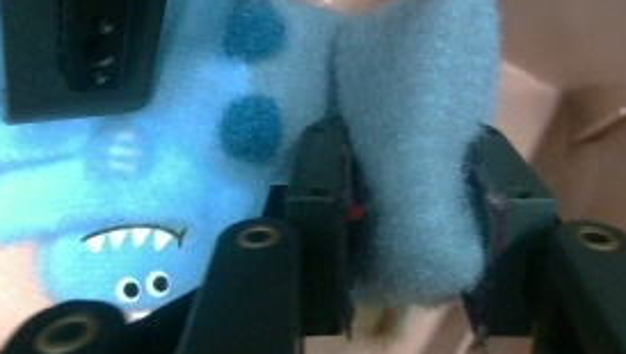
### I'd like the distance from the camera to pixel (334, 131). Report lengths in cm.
Around 9.1 centimeters

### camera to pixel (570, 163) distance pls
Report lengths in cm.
Around 14.6 centimeters

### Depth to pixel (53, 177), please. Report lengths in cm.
Around 9.7 centimeters

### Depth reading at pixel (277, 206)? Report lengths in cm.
Around 8.2 centimeters

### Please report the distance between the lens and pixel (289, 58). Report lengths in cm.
Around 9.0 centimeters

